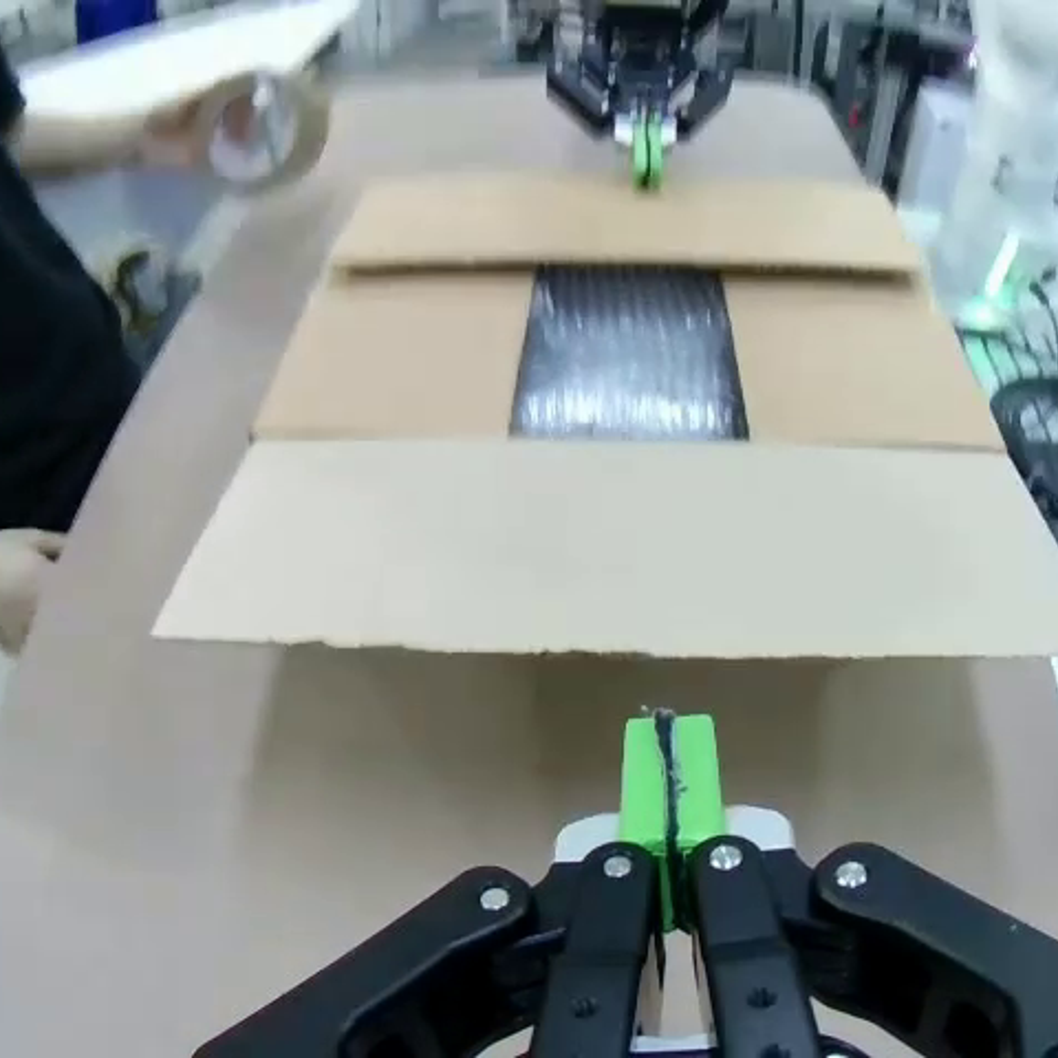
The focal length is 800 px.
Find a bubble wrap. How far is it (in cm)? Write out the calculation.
Location: (629, 353)
Edges: (522, 352), (734, 356)
Size in pixels = sqrt((734 - 522)**2 + (356 - 352)**2) = 212 px
Real size ~ 10.4 cm
Distance from the camera = focal length * real size / size in pixels = 800 * 10.4 / 212 = 39.2 cm
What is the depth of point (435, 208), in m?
0.45
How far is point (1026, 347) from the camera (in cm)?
77.4
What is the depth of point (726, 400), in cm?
36.3
